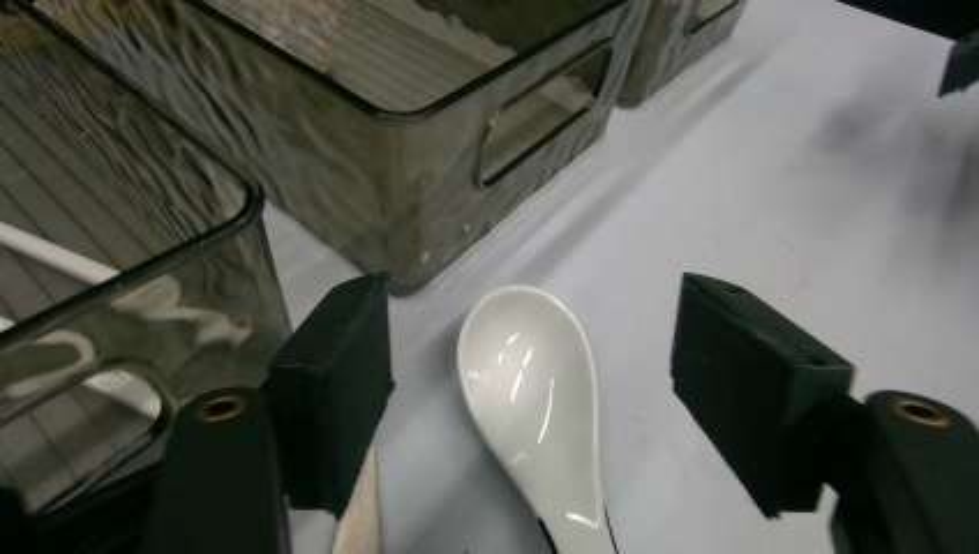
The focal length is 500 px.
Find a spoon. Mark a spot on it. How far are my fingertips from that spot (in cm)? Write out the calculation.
Where the fingertips would meet: pixel (532, 310), depth ≈ 11.4 cm
Spoon: pixel (532, 400), depth ≈ 16.1 cm
Forward = object depth − fingertip depth = 16.1 − 11.4 = 4.7 cm
Right of the fingertips ≈ 0.4 cm
Down from the fingertips ≈ 3.2 cm
Total distance = √(forward² + right² + down²) = √(4.7² + 0.4² + 3.2²) = 5.7 cm
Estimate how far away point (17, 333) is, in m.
0.078
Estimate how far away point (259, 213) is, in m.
0.101
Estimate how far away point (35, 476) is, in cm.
13.3
